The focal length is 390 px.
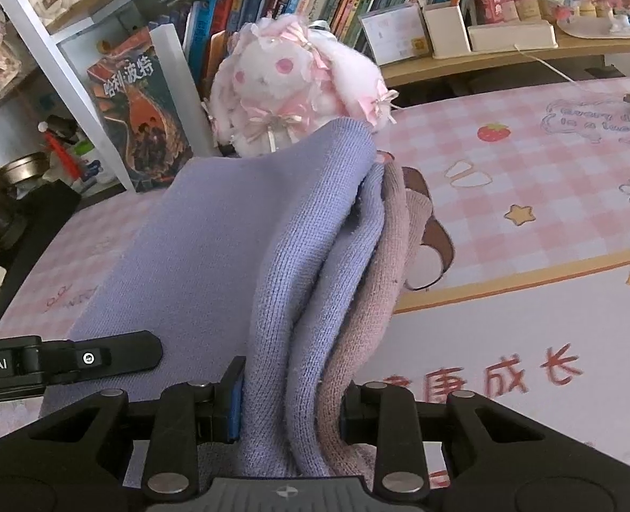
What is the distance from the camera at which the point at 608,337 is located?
0.20 m

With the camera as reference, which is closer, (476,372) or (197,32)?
(476,372)

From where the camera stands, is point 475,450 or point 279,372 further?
point 279,372

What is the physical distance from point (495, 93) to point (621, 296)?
0.34m

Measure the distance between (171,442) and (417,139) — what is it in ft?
1.38

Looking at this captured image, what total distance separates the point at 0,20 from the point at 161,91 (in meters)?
0.38

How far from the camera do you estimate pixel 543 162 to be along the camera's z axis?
1.075 ft

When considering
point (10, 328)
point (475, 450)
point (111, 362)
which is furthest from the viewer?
point (10, 328)

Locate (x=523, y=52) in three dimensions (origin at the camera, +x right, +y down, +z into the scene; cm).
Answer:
(28.0, -26.8, 42.4)

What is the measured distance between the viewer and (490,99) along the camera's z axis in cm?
44.3

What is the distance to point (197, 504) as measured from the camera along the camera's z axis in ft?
0.16

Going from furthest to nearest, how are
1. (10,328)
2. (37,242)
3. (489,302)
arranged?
1. (37,242)
2. (10,328)
3. (489,302)

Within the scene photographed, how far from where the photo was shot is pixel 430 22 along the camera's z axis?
450 mm

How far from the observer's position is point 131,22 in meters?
0.68

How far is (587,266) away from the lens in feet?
0.78

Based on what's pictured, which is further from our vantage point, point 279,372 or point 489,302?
point 489,302

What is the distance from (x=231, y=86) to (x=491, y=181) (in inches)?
12.84

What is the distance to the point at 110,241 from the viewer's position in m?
0.53

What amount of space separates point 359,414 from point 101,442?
0.195 feet

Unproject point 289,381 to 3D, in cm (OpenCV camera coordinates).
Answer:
(-0.7, 3.4, 10.5)

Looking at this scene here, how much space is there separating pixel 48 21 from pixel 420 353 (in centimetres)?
68.0

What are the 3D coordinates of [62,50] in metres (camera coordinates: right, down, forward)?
(-0.401, -0.343, 0.491)

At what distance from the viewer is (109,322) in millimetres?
161
